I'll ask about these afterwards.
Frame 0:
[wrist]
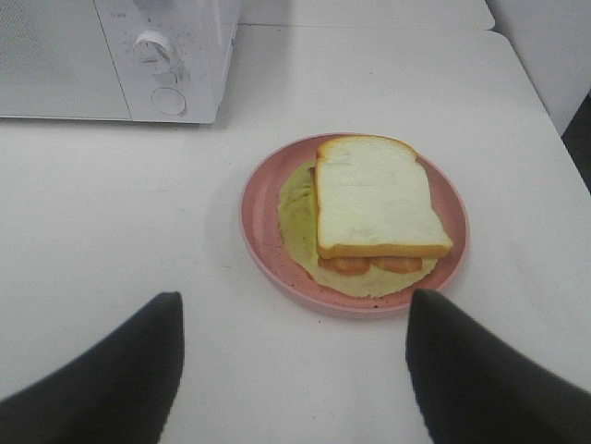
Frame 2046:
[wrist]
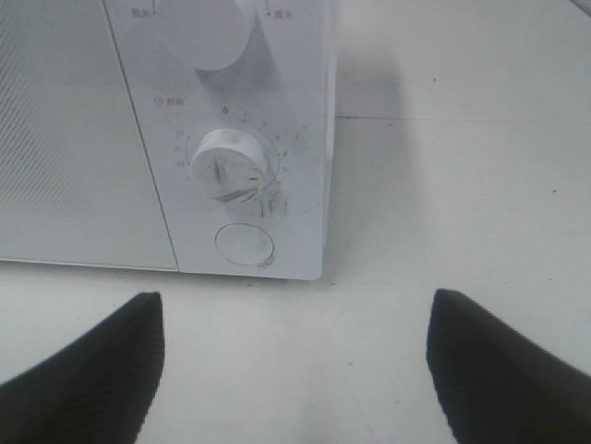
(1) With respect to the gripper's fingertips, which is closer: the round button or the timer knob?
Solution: the timer knob
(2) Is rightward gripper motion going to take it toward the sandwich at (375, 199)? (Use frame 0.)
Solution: yes
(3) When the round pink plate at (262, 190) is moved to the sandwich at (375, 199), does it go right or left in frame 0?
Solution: right
